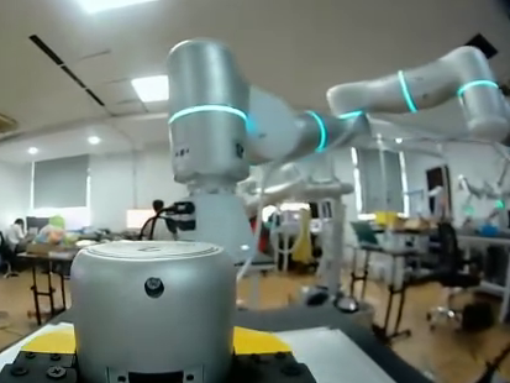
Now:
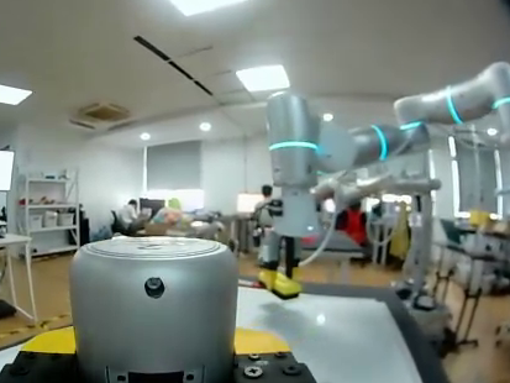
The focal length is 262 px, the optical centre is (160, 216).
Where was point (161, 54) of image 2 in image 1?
[55, 58]
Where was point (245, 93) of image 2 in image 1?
[138, 103]
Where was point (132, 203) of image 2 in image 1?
[19, 222]
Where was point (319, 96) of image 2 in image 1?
hidden
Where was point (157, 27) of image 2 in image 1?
[55, 26]
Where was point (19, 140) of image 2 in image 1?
out of view
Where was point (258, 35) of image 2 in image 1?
[161, 40]
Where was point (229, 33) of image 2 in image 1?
[129, 37]
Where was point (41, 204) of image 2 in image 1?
out of view
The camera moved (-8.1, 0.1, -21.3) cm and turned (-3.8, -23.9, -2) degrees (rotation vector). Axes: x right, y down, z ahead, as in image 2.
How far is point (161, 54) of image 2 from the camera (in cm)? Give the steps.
Same point in image 1: (55, 58)
Lens distortion: too large to triangulate
Estimated depth: about 245.6 cm
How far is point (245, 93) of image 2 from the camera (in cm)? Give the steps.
Same point in image 1: (138, 103)
Lens distortion: too large to triangulate
Estimated depth: about 339.9 cm
